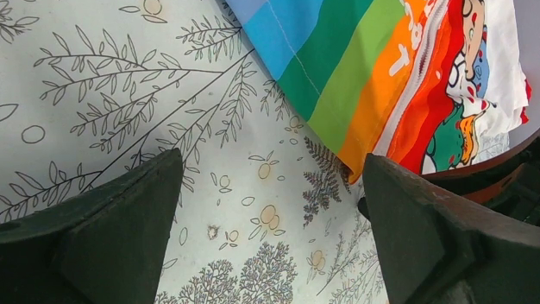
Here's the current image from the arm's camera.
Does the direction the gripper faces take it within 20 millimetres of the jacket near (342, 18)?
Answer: no
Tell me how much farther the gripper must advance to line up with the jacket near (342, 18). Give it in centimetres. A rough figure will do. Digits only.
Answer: 11
